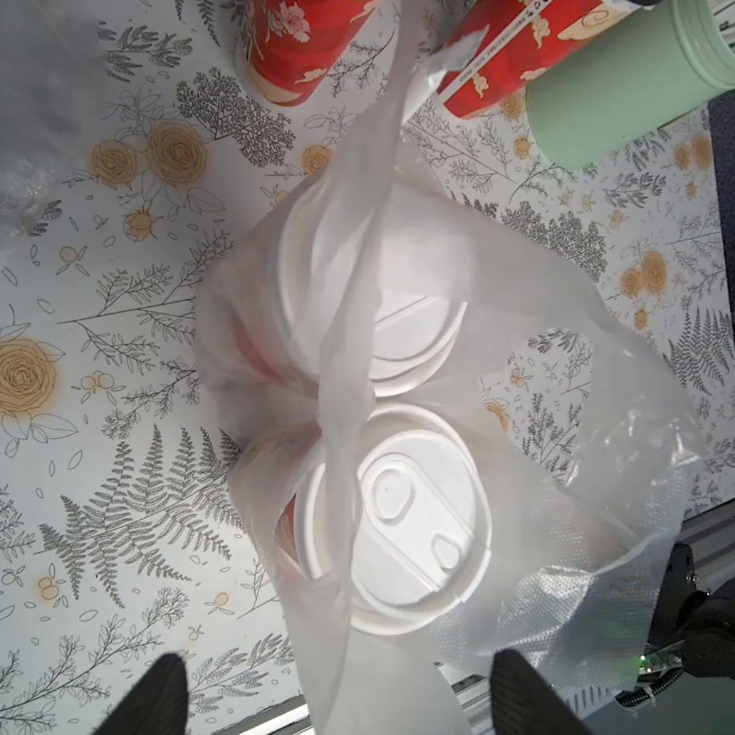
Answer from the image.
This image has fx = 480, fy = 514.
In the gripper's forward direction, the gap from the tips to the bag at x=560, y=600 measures eight centimetres.
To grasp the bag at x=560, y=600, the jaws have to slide right.
